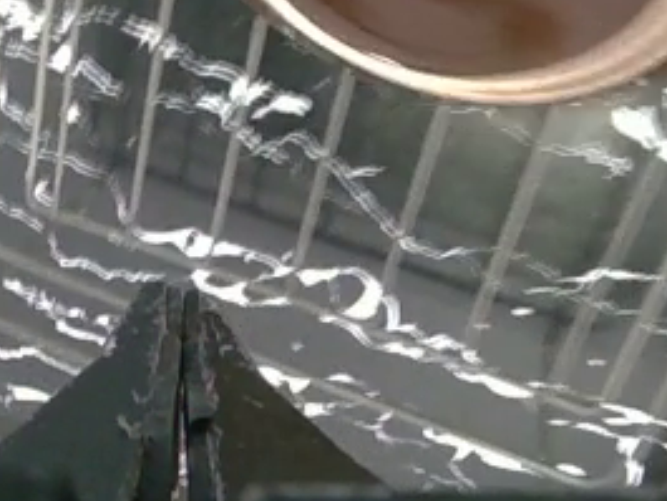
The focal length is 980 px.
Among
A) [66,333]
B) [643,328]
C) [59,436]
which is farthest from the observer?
[66,333]

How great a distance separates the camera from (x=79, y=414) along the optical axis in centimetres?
9.3

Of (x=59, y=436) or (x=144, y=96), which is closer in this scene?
(x=59, y=436)

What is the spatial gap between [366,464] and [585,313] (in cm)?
27.1

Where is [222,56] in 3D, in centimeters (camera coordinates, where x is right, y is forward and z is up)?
(-3.8, 32.8, 6.6)

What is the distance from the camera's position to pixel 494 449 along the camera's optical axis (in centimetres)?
38.0

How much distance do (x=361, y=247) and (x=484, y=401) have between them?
74mm

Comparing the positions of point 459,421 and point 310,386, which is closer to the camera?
point 310,386

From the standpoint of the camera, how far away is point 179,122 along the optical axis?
1.129 feet

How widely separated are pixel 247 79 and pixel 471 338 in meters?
0.12

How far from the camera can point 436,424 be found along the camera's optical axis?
38.1 cm

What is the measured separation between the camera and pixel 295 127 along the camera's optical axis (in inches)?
13.15

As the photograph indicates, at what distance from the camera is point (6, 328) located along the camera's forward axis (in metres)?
0.42

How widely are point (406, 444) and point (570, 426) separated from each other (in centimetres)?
29.1

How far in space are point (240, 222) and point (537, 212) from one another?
104 millimetres

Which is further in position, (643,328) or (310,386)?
(643,328)

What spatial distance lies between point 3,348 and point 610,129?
269 mm

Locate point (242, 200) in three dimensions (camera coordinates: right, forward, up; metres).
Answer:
(-0.033, 0.354, 0.018)

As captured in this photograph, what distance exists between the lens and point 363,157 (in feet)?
1.09

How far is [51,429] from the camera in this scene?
0.09 metres

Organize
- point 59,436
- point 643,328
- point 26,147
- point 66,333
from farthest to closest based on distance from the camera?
point 66,333, point 26,147, point 643,328, point 59,436

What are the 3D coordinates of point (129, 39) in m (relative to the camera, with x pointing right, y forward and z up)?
(-0.071, 0.333, 0.074)

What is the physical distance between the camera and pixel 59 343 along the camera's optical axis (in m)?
0.41
